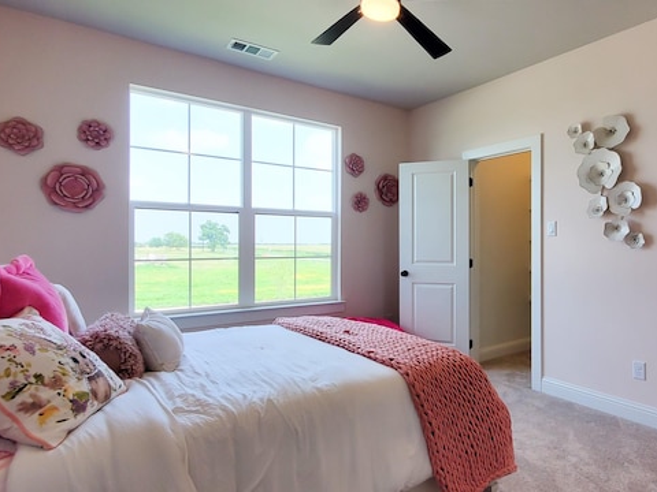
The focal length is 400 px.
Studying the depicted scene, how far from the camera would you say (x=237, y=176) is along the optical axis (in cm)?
348

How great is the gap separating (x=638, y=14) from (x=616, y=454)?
8.73 feet

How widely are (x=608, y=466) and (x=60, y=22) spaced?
424 centimetres

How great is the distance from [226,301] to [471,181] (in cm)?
248

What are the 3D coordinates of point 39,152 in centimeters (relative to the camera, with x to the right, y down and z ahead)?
(-189, -61, 268)

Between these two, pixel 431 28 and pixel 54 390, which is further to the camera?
pixel 431 28

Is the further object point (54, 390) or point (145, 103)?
point (145, 103)

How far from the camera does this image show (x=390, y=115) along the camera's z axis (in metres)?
4.31

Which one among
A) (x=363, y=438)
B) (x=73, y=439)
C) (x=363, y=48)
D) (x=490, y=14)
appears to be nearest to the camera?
(x=73, y=439)

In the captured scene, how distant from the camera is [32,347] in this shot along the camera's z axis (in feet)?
3.60

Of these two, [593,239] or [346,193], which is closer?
[593,239]

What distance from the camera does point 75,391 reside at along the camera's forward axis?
111 centimetres

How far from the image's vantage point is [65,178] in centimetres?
272

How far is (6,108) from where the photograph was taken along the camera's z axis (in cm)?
259

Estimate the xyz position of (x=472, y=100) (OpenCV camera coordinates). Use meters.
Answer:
(1.36, -1.37, 3.73)

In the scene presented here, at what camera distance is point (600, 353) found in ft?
9.22

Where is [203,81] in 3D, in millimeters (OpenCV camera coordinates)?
(-1000, -1323, 3249)

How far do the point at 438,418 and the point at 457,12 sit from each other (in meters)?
2.37

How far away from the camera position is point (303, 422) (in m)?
1.31

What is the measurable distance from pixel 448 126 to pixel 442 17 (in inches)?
60.0

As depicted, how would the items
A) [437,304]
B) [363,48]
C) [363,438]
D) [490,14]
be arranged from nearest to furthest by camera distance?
1. [363,438]
2. [490,14]
3. [363,48]
4. [437,304]

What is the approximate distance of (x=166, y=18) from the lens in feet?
8.73

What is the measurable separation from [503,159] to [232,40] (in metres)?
2.94
